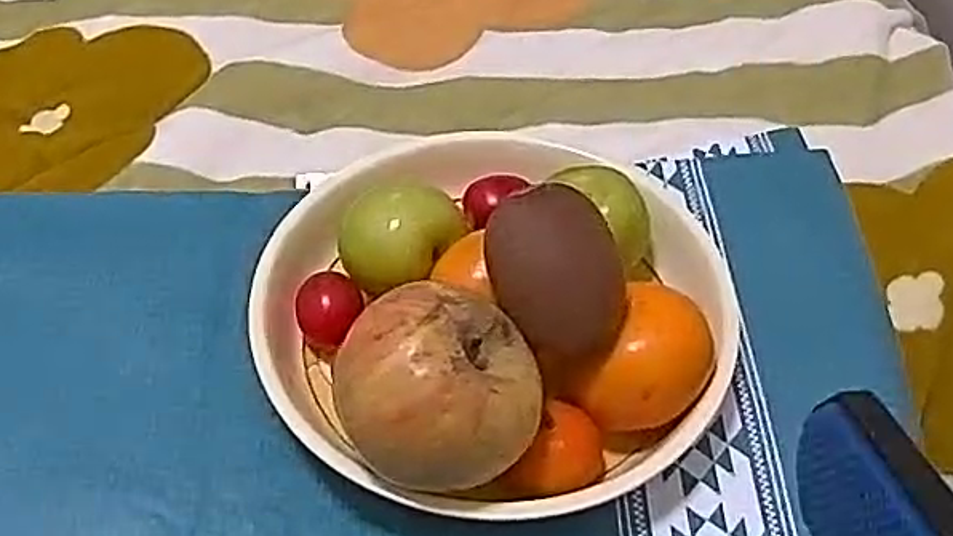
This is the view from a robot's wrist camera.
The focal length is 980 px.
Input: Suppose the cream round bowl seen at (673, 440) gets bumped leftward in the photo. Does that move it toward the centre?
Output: yes
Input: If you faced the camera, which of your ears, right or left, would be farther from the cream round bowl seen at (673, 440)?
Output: right
